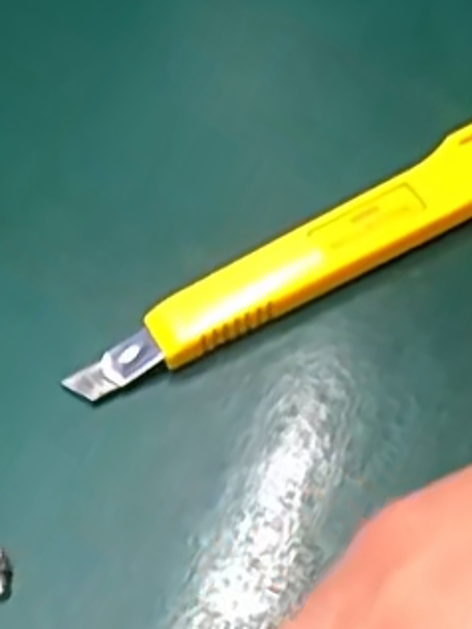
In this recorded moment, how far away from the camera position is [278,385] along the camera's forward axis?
270 millimetres

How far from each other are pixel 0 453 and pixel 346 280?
9.3 cm

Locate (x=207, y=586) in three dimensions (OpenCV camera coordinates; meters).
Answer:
(-0.006, 0.059, 0.246)

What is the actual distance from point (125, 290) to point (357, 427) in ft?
0.227

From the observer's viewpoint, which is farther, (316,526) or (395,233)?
(395,233)

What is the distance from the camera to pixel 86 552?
0.827 feet

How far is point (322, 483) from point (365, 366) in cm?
3.1

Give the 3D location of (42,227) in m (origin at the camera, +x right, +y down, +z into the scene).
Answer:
(-0.052, -0.023, 0.299)

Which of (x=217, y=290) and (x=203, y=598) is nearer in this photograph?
(x=203, y=598)

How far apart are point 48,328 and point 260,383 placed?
56 mm

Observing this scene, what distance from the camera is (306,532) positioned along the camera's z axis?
0.824 feet

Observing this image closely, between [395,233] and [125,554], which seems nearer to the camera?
[125,554]

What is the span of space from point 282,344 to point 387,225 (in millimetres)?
40

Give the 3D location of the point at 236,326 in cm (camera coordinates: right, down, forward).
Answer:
(0.0, 0.3, 27.1)

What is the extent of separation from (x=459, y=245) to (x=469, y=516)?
0.358 feet

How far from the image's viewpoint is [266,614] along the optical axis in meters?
0.243

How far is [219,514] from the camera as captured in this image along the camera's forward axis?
256 millimetres

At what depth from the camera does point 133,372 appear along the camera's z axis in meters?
0.270

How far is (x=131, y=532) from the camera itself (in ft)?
0.834

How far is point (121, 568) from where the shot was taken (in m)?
0.250

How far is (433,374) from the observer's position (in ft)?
0.881
